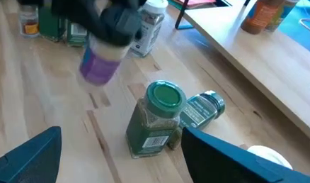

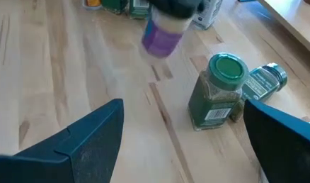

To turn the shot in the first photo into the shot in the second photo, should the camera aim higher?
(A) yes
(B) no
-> B
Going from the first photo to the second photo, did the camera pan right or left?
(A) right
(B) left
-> B
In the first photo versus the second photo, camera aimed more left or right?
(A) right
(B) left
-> A
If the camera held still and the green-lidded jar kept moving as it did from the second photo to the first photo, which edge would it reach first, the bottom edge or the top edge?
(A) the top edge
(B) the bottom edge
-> B
